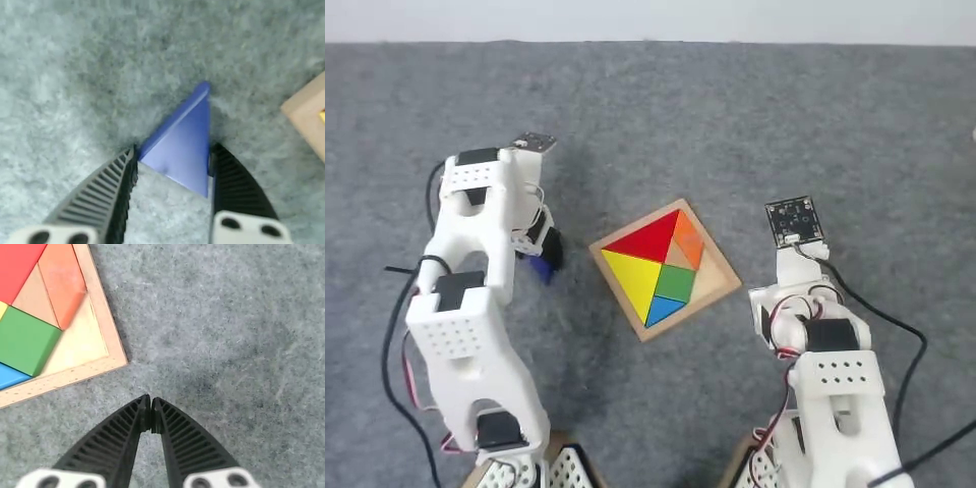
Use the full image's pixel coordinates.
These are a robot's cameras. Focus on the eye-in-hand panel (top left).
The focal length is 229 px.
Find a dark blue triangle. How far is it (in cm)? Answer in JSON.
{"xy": [185, 142], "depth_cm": 11.1}
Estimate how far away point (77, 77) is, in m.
0.095
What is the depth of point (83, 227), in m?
0.072
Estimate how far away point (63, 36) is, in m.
0.087
